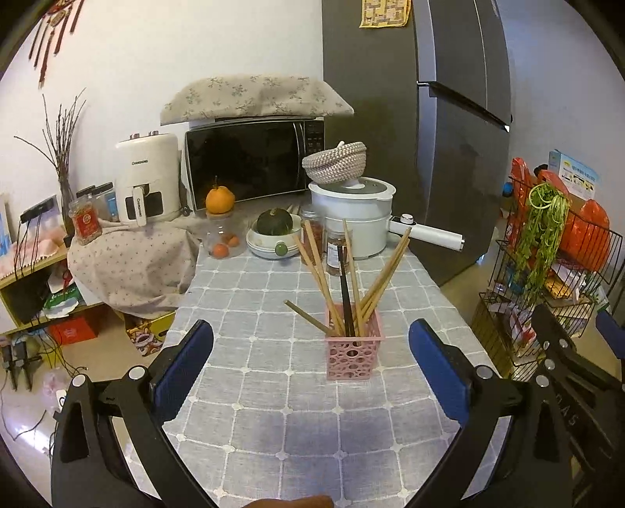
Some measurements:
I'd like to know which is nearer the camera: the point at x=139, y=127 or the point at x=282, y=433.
The point at x=282, y=433.
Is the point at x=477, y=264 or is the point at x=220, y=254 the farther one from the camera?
The point at x=477, y=264.
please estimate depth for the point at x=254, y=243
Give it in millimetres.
Approximately 626 mm.
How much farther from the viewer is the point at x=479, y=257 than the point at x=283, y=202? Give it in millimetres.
Approximately 377 mm.
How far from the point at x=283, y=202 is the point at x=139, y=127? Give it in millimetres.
Approximately 700 mm.
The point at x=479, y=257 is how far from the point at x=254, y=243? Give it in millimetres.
Approximately 1261 mm.
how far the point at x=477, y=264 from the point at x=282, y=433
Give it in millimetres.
Approximately 1380 mm.
